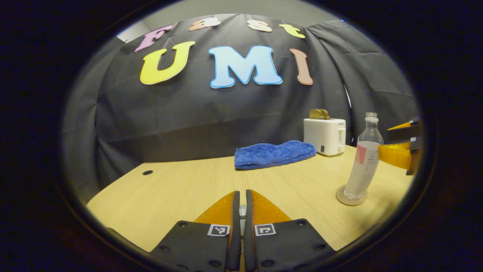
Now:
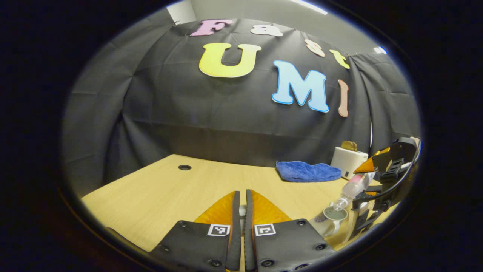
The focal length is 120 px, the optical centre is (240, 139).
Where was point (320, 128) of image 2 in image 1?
[277, 102]
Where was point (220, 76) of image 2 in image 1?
[157, 81]
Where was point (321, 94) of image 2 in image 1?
[269, 66]
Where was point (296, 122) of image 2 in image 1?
[244, 102]
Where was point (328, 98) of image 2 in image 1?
[279, 68]
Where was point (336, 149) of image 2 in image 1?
[305, 120]
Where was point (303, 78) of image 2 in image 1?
[244, 56]
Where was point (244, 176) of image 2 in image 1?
[197, 171]
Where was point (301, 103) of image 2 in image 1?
[245, 81]
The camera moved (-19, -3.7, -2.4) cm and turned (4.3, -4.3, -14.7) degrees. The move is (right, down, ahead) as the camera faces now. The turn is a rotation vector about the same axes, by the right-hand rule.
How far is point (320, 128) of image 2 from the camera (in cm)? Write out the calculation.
Match in image 1: (277, 102)
Lens distortion: too large to triangulate
Estimated depth ≈ 58.9 cm
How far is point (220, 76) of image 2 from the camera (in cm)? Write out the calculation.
Match in image 1: (157, 81)
Lens distortion: too large to triangulate
Estimated depth ≈ 51.9 cm
